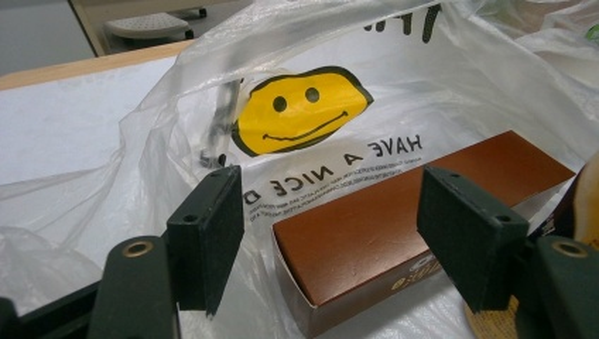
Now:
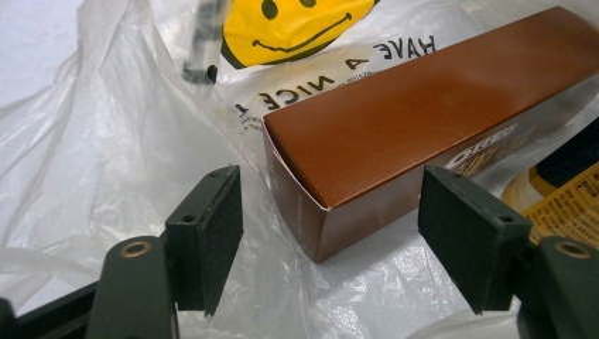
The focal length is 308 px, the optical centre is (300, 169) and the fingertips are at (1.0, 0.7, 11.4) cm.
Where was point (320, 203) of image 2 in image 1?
[310, 302]
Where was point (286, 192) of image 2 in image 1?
[285, 280]
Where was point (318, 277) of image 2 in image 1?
out of view
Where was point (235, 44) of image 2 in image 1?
[247, 137]
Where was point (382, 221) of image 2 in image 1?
[365, 304]
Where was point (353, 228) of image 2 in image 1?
[338, 314]
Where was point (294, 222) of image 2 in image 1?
[291, 304]
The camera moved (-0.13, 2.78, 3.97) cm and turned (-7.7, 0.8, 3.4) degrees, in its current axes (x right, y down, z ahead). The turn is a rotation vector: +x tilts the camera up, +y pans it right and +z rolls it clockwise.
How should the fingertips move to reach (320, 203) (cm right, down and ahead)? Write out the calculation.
Same point in image 1: (310, 302)
Lens distortion: small
Without the rotation = (310, 302) rotated by (7.7, -0.8, -3.4) degrees = (312, 255)
Parallax in y = 255 - 203 = 52 px
Pixels from centre = 255 - 169 = 86 px
Depth = (focal length · move down - pixels from centre · move ahead) / parallax = (308 · 2.78 - 86 · 3.97) / 52 = (856.24 - 341.42) / 52 = 514.82 / 52 = 9.9 cm
Right of the camera = (x - centre x) · depth / focal length = (320 - 300) · 9.9 / 308 = 0.6 cm
Down from the camera = (y - centre y) · depth / focal length = (203 - 169) · 9.9 / 308 = 1.1 cm
From the fingertips = (right, down, depth) - fingertips = (0.6, 1.1, 9.9) - (1.0, 0.7, 11.4) = (-0.4, 0.4, -1.5) cm
Between the fingers? yes
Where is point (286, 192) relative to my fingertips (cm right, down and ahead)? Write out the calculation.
Same point in image 1: (285, 280)
Lens distortion: small
Without the rotation = (285, 280) rotated by (7.7, -0.8, -3.4) degrees = (287, 236)
Parallax in y = 236 - 192 = 44 px
Pixels from centre = 236 - 169 = 67 px
Depth = (focal length · move down - pixels from centre · move ahead) / parallax = (308 · 2.78 - 67 · 3.97) / 44 = (856.24 - 265.99) / 44 = 590.25 / 44 = 13.4 cm
Right of the camera = (x - centre x) · depth / focal length = (286 - 300) · 13.4 / 308 = -0.6 cm
Down from the camera = (y - centre y) · depth / focal length = (192 - 169) · 13.4 / 308 = 1.0 cm
From the fingertips = (right, down, depth) - fingertips = (-0.6, 1.0, 13.4) - (1.0, 0.7, 11.4) = (-1.6, 0.3, 2.0) cm
Between the fingers? no
